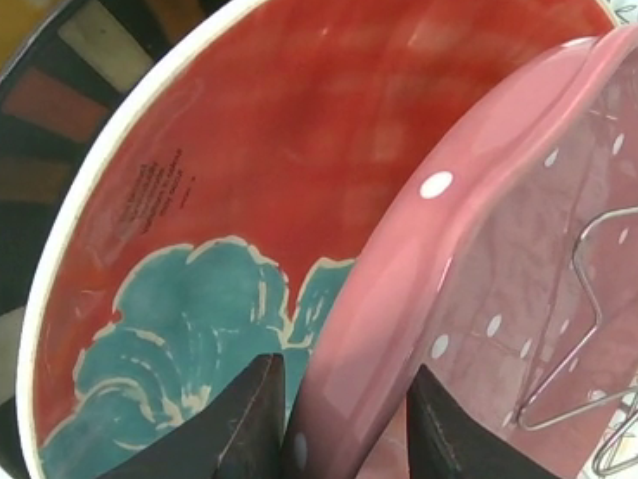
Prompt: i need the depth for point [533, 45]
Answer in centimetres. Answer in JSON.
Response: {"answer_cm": 19.5}

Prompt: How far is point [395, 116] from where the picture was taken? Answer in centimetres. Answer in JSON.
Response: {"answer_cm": 19.0}

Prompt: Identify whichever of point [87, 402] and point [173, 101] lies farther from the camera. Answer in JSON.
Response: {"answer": "point [87, 402]"}

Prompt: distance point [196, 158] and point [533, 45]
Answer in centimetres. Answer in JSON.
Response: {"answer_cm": 10.3}

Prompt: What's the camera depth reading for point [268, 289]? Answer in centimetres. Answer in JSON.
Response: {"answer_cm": 19.6}

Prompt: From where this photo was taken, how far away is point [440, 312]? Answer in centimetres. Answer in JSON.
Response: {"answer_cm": 11.8}

